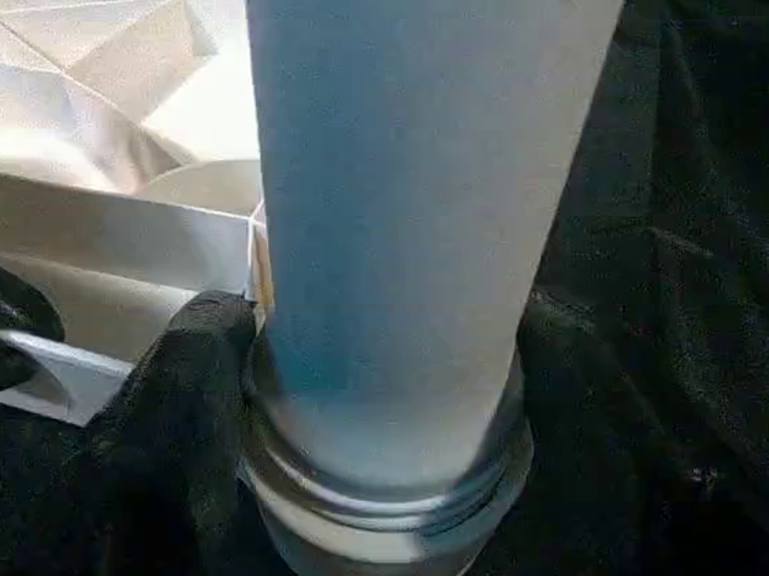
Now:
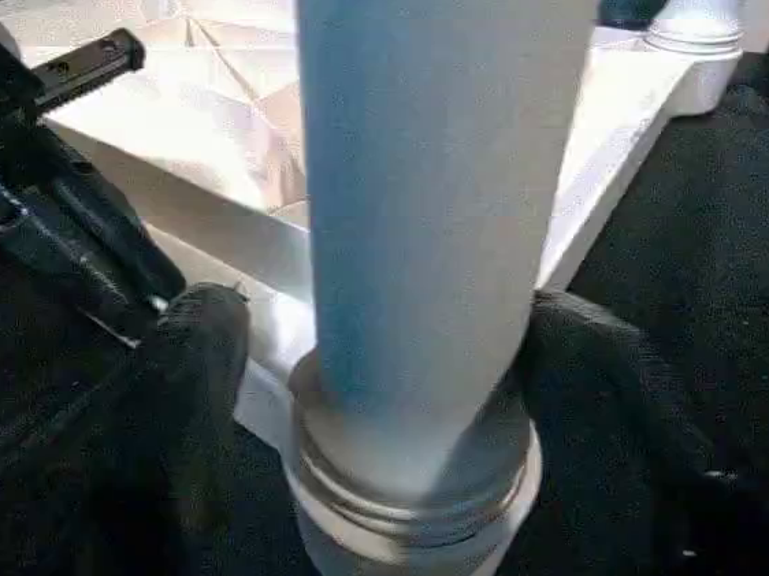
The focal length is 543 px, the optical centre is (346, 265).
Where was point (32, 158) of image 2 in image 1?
out of view
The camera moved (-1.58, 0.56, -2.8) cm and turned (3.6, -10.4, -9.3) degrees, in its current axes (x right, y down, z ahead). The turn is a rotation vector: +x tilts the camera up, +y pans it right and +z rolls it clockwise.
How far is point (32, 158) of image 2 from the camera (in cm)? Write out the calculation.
Same point in image 1: out of view, so can't triangulate
Estimated depth: about 18.2 cm
